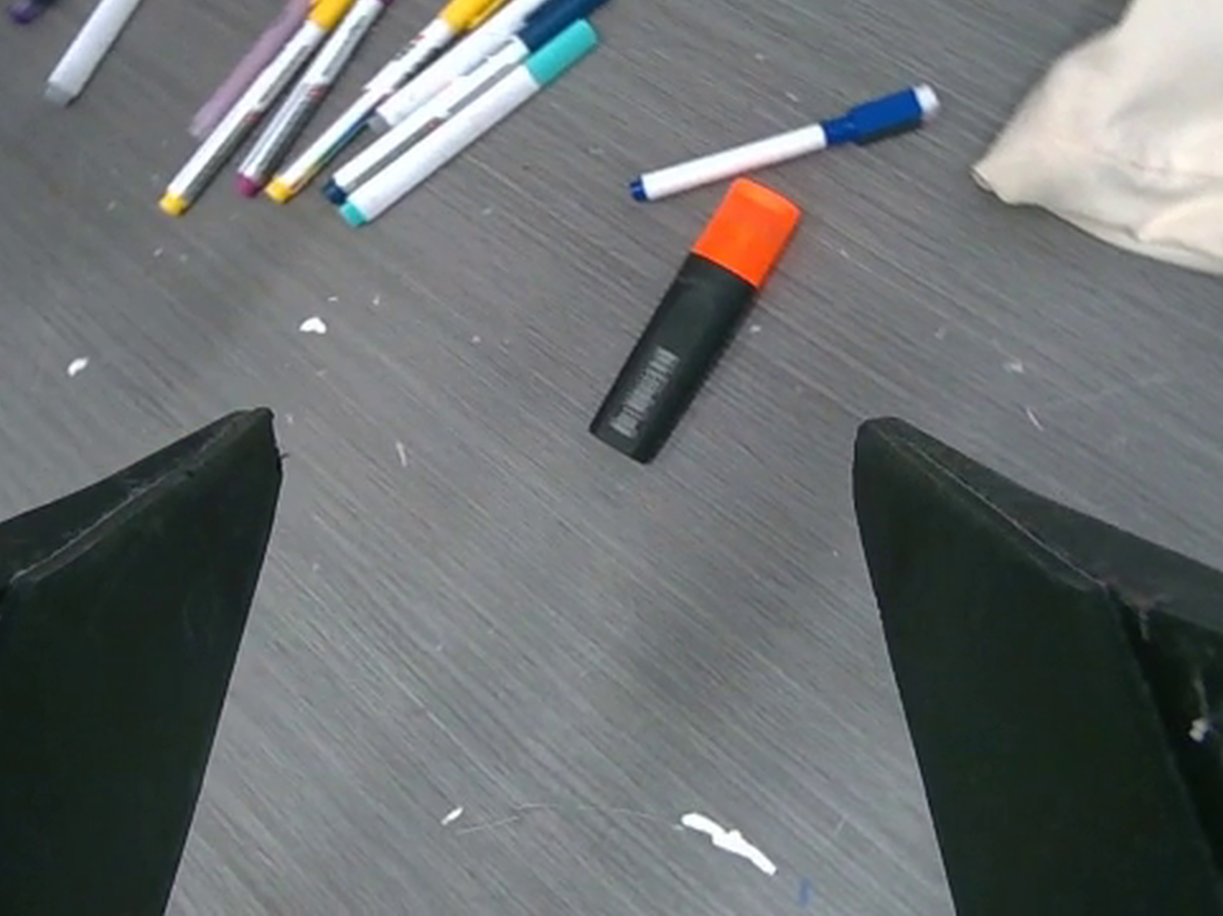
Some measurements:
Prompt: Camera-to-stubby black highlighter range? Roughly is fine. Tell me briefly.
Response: The stubby black highlighter sits about 14 inches away.

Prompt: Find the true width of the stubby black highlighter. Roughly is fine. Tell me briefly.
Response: Around 1 inch, I'd say.

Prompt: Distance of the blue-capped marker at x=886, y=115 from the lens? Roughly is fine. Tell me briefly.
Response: It's roughly 14 inches from the lens.

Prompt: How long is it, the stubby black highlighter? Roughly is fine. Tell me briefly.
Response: About 4 inches, I think.

